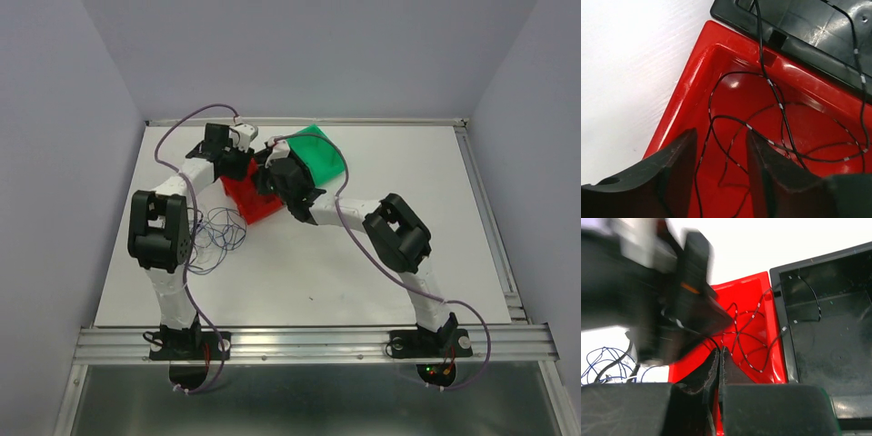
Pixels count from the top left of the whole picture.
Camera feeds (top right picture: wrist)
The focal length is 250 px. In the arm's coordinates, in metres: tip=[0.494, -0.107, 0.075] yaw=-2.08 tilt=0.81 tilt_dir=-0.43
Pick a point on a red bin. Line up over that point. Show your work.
Red bin: pixel (685, 87)
Spot straight below the gripper: (727, 122)
Gap right in the picture ~ -0.013 m
Gap up in the picture ~ 0.028 m
Picture right, in the arm's axes = (cos(yaw), sin(yaw)) = (cos(-2.08), sin(-2.08)) = (-0.487, -0.873)
Picture up, in the arm's axes = (-sin(yaw), cos(yaw)) = (0.873, -0.487)
Move = gap right * picture right + gap up * picture up = -0.013 * (-0.487, -0.873) + 0.028 * (0.873, -0.487) = (0.031, -0.002) m
Goal = tip + move = (0.494, -0.107) + (0.031, -0.002) = (0.525, -0.109) m
Length of the move = sqrt(0.031**2 + (-0.002)**2) = 0.031 m
Already lined up (within 0.02 m)? 0.031 >= 0.02, so no
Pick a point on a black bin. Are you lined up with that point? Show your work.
Black bin: pixel (810, 35)
Spot straight below the gripper: (727, 122)
Gap right in the picture ~ 0.062 m
Gap up in the picture ~ 0.065 m
Picture right, in the arm's axes = (cos(yaw), sin(yaw)) = (cos(-2.08), sin(-2.08)) = (-0.487, -0.873)
Picture up, in the arm's axes = (-sin(yaw), cos(yaw)) = (0.873, -0.487)
Move = gap right * picture right + gap up * picture up = 0.062 * (-0.487, -0.873) + 0.065 * (0.873, -0.487) = (0.027, -0.086) m
Goal = tip + move = (0.494, -0.107) + (0.027, -0.086) = (0.521, -0.193) m
Length of the move = sqrt(0.027**2 + (-0.086)**2) = 0.090 m
Lined up (within 0.02 m)? 0.090 >= 0.02, so no
